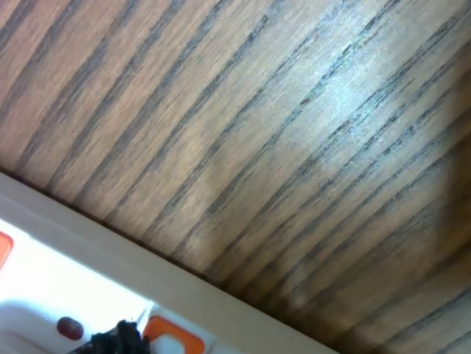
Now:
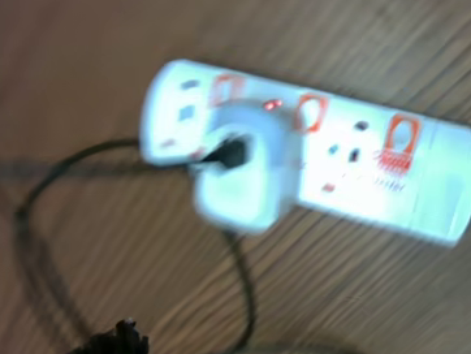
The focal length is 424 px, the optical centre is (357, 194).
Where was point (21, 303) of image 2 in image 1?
out of view
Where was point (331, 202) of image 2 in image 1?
out of view
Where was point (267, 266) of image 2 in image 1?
out of view
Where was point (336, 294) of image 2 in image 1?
out of view
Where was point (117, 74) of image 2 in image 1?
out of view
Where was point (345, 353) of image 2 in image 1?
out of view
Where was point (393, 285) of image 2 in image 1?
out of view
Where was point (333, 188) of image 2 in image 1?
out of view
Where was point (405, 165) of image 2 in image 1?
out of view
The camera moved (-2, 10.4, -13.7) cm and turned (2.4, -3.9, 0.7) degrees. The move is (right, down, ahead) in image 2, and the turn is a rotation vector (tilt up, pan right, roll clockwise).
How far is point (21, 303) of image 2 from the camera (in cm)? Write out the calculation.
In image 1: out of view, so can't triangulate
Depth by eye ≈ 36.5 cm
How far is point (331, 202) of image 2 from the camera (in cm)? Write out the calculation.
In image 1: out of view, so can't triangulate
Depth by eye ≈ 25.1 cm
